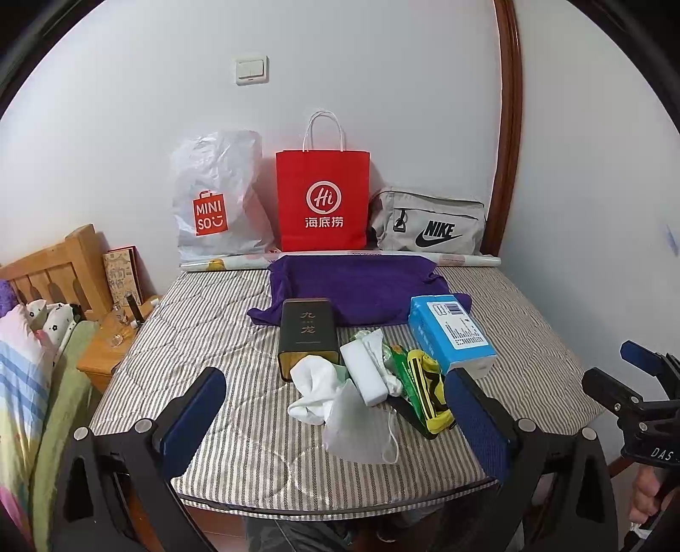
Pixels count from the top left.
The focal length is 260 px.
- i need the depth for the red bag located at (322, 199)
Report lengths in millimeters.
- Approximately 616 millimeters.
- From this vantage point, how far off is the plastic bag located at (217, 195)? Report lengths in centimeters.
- Approximately 52.3 centimeters.
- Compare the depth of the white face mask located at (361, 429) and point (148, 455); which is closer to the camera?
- Point (148, 455).
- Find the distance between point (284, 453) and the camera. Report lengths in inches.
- Approximately 10.3 inches.
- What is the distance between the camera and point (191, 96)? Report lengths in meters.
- Approximately 0.491 meters.
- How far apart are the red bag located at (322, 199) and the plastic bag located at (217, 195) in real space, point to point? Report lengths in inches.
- Approximately 10.0 inches.
